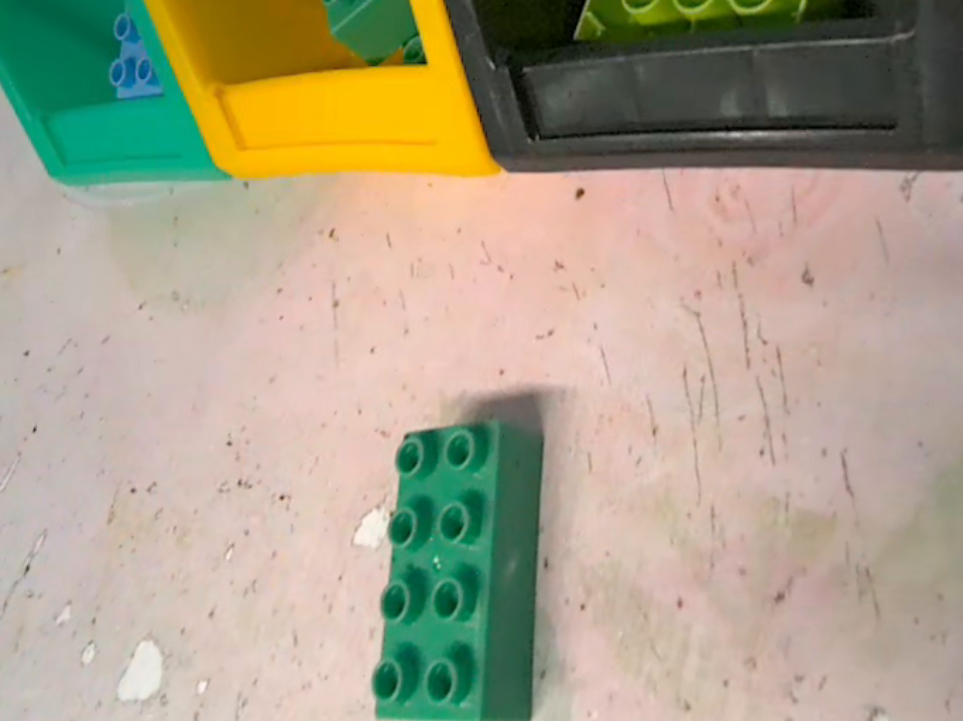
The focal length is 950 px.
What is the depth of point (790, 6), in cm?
22.9
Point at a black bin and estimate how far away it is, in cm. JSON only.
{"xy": [719, 98], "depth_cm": 20.8}
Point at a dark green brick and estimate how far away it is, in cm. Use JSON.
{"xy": [458, 573], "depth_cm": 22.3}
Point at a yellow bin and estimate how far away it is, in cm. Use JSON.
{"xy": [338, 126], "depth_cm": 28.2}
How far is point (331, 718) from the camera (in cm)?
25.5
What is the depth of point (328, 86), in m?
0.280
